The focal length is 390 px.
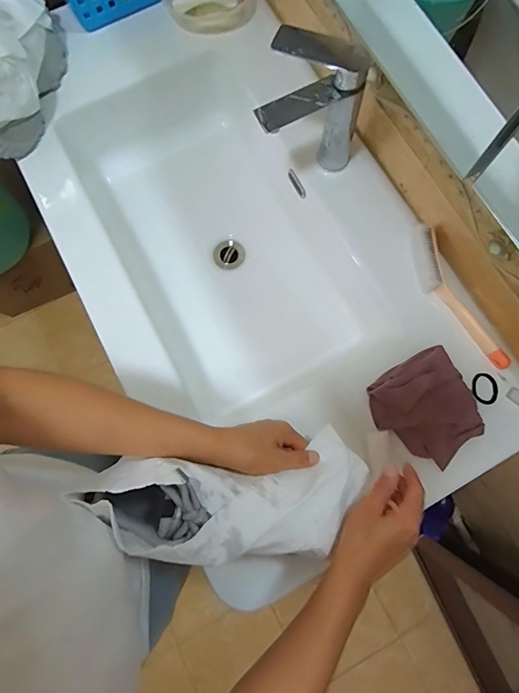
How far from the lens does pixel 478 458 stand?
20.33 inches

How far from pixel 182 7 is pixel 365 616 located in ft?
5.207

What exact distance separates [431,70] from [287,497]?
0.844 metres

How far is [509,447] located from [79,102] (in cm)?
85.0

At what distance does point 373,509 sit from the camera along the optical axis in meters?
0.410

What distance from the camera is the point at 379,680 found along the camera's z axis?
1196 mm

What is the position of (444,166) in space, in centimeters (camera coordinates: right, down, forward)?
(23.6, -22.9, 48.5)

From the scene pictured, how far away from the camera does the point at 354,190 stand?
662mm

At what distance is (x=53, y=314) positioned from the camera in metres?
1.434

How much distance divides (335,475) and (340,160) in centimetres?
46.7

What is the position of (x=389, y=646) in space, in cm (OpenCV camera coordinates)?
(40.1, 91.7, 121.5)

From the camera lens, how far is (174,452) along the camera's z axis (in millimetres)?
402

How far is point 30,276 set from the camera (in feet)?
3.992

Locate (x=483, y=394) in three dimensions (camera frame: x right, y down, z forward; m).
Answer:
(0.313, 0.067, 0.538)

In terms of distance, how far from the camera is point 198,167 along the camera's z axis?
81.4 centimetres

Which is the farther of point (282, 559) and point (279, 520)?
point (282, 559)

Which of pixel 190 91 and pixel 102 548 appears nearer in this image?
pixel 102 548

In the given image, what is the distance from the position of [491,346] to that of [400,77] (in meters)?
0.608

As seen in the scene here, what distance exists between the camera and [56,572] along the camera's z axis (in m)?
0.291

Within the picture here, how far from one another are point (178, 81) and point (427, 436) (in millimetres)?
730

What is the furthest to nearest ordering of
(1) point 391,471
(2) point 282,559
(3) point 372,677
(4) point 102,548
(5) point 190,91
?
(3) point 372,677, (5) point 190,91, (2) point 282,559, (1) point 391,471, (4) point 102,548

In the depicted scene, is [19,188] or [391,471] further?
[19,188]

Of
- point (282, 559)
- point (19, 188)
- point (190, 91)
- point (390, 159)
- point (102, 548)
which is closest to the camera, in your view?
point (102, 548)
